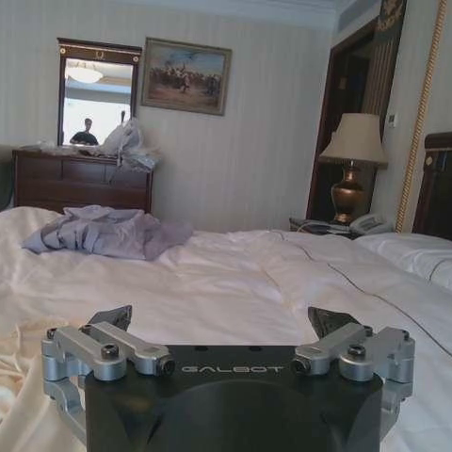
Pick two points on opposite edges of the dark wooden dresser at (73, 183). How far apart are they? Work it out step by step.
Actual span: about 113.1 cm
Edges: (15, 179), (151, 190)
Apparent span = sqrt((151 - 15)^2 + (190 - 179)^2) = 136 px
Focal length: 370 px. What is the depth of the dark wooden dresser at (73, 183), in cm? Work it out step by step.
Depth = focal length * actual span / apparent span = 370 * 113.1 / 136 = 307.7 cm
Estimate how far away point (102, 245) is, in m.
1.16
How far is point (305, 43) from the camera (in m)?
3.49
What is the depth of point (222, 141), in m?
3.61
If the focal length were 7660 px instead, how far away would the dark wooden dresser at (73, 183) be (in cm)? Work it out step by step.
Depth = focal length * actual span / apparent span = 7660 * 113.1 / 136 = 6370.2 cm
